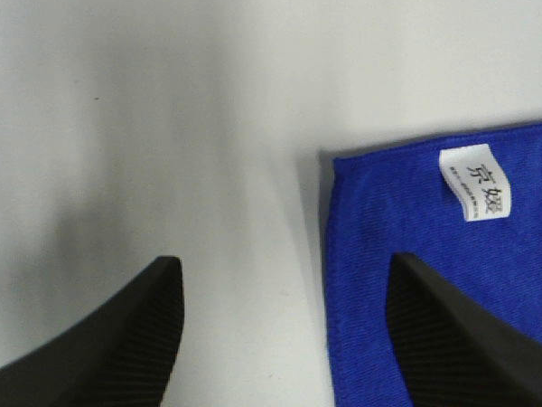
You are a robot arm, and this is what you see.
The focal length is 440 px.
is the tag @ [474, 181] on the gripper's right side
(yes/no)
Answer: yes
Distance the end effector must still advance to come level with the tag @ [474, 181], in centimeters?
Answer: The tag @ [474, 181] is 7.1 centimeters ahead.
